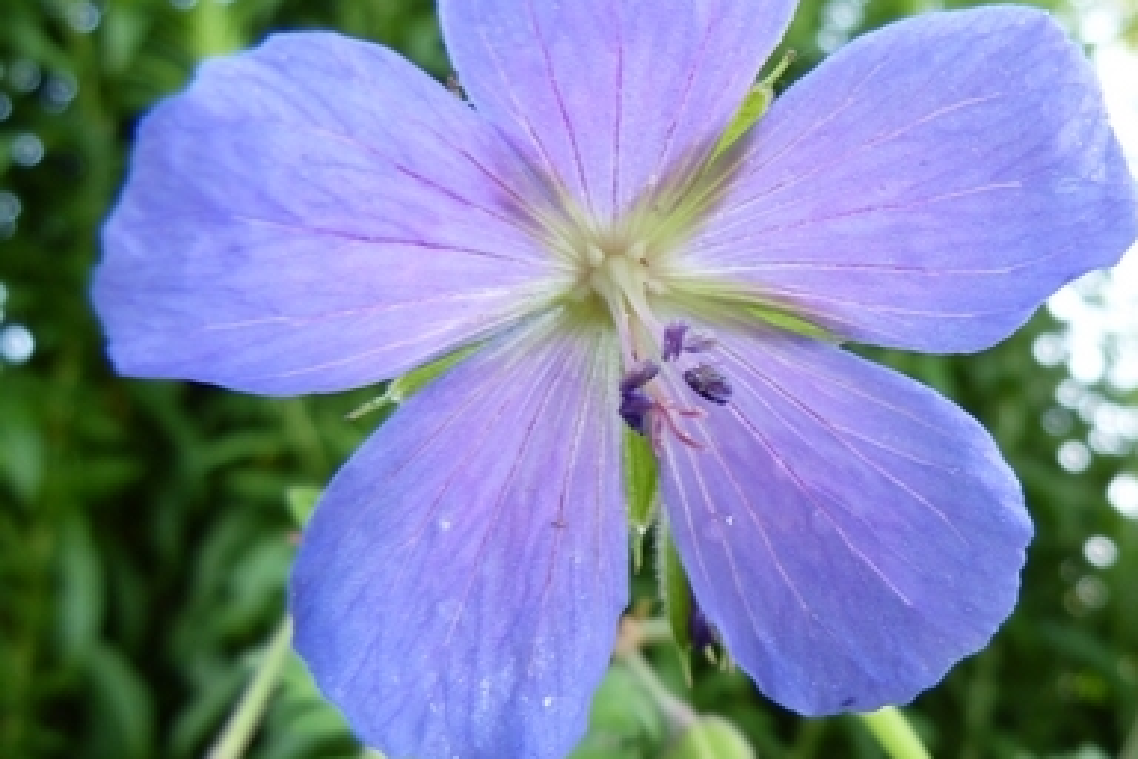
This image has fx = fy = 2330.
Straight-line distance, the purple petal at (x=312, y=223) to the spot at pixel (x=857, y=428)? 2.6 centimetres.
Quick one: depth of the purple petal at (x=312, y=223)? 9.0 centimetres.
Find the real distance, not the image one, between the spot at pixel (x=703, y=493) and the spot at pixel (x=371, y=529). 1.6 centimetres.
Let me know the depth of the spot at pixel (x=863, y=683). 9.9 centimetres.
What's the camera's distance to the spot at pixel (x=371, y=529)? 9.6 centimetres.
From where this photo was taken, how far away is the spot at pixel (x=703, y=493)? 10.4 centimetres.
Where along the depth axis is the spot at pixel (x=857, y=428), counting from the camera? 10.2 centimetres.
